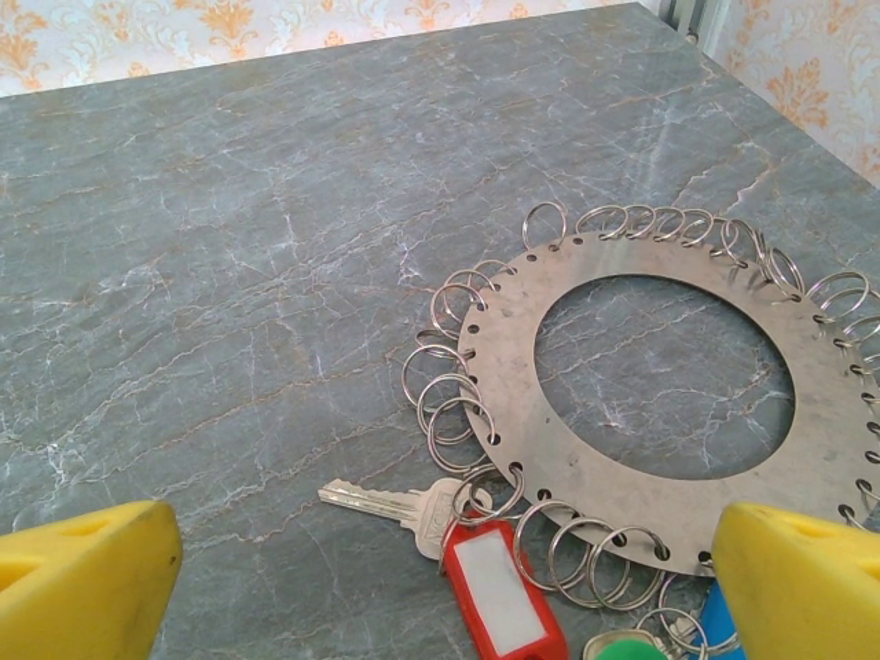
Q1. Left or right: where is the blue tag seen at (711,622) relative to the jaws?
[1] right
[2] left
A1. [1]

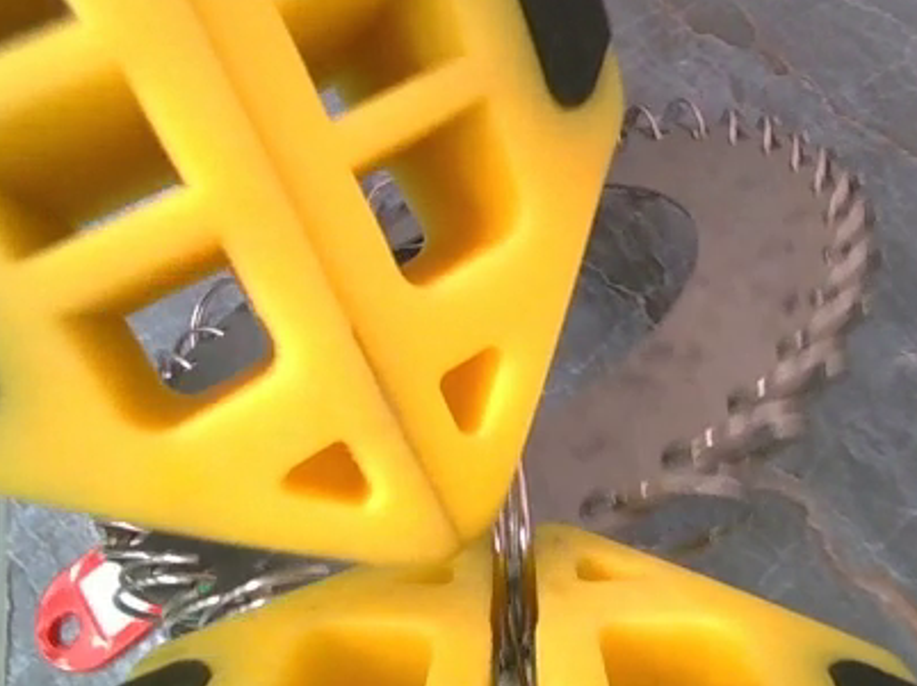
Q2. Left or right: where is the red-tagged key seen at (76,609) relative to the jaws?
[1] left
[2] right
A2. [1]

